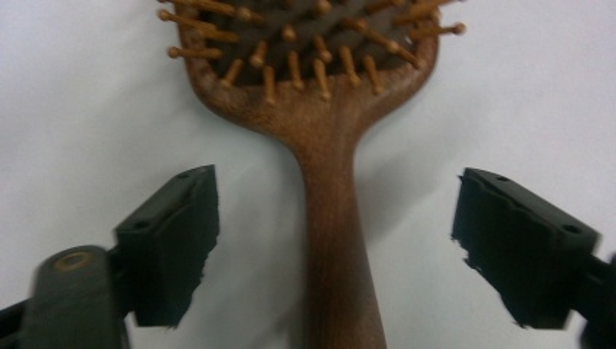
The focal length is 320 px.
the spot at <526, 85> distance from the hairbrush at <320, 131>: 84 mm
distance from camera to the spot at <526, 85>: 117 mm
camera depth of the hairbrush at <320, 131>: 95 mm
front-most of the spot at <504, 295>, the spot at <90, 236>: The spot at <504, 295>
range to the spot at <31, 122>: 107 mm
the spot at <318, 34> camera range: 79 mm
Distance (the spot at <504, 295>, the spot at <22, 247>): 153 mm
